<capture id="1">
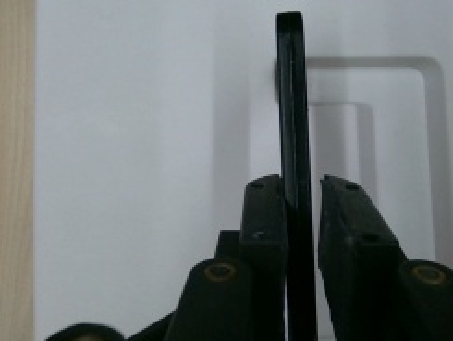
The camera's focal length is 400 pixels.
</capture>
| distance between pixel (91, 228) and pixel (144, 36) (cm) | 7.4 |
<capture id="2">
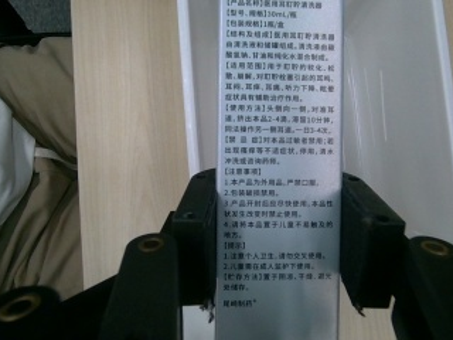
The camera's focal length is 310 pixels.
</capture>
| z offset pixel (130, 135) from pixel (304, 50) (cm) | 24.3 |
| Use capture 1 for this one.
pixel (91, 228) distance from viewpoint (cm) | 14.3 |
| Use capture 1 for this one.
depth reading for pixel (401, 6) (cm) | 14.1 |
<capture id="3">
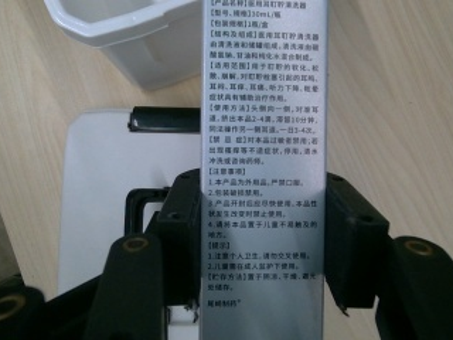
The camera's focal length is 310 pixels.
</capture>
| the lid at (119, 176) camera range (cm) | 24.8 |
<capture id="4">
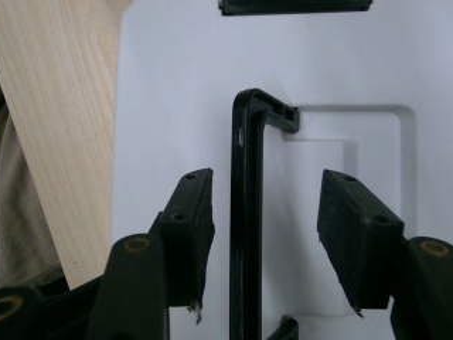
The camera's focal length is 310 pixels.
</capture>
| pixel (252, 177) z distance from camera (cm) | 10.3 |
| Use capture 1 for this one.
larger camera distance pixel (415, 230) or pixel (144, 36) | pixel (144, 36) |
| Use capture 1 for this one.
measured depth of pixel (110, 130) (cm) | 14.8 |
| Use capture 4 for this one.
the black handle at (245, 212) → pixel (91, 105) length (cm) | 12.7 |
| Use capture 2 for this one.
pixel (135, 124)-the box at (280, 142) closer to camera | box at (280, 142) |
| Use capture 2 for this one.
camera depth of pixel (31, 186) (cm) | 41.3 |
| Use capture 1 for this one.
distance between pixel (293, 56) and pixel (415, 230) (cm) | 7.7 |
